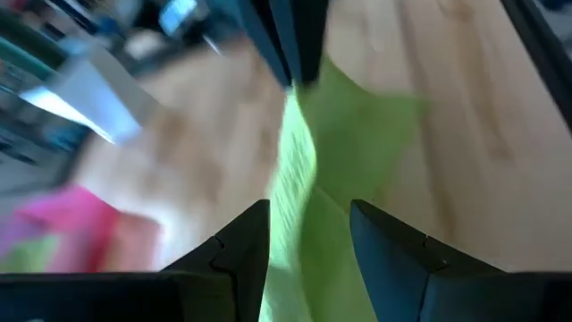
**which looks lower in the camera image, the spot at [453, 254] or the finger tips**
the spot at [453, 254]

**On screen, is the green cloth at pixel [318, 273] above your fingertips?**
no

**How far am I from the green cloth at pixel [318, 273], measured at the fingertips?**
12.9 cm

